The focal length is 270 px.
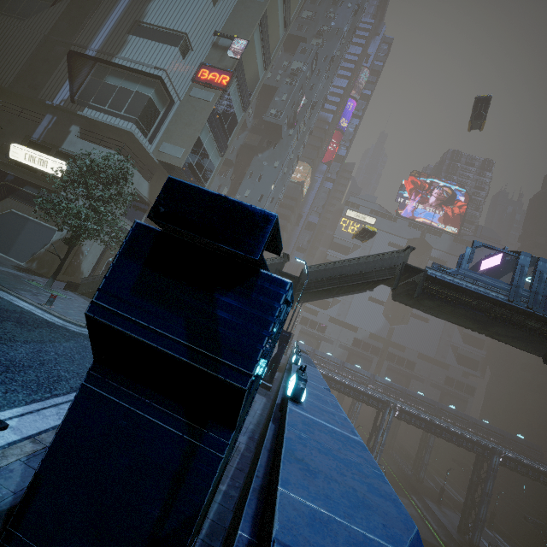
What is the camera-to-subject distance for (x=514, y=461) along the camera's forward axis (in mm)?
34500

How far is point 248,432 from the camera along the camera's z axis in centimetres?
775

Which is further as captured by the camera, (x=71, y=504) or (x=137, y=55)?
(x=137, y=55)

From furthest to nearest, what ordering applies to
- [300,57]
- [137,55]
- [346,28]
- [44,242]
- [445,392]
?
[445,392]
[346,28]
[300,57]
[137,55]
[44,242]

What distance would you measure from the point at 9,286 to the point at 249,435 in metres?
12.5

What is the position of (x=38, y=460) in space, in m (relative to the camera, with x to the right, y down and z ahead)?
(-3.35, 2.65, 3.89)

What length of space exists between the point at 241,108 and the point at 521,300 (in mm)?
29928

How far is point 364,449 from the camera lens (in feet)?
12.0

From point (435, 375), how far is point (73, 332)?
85763 mm

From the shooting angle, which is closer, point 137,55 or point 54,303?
point 54,303

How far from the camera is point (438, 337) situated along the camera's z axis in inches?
2990

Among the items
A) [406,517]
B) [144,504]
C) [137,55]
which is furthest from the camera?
[137,55]

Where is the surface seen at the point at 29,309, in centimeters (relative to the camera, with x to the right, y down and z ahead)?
(-919, 137, 1030)

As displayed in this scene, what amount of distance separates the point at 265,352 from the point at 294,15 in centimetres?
4426

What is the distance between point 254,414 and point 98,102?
26348 mm

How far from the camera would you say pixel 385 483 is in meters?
2.82

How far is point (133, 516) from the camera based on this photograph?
264 centimetres

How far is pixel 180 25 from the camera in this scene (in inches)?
886

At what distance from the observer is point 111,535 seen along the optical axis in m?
2.62

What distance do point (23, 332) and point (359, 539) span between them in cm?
1012

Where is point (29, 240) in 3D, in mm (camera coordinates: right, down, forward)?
(-17314, -2335, 19406)

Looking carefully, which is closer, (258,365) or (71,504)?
(258,365)

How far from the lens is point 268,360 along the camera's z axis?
12.1 feet
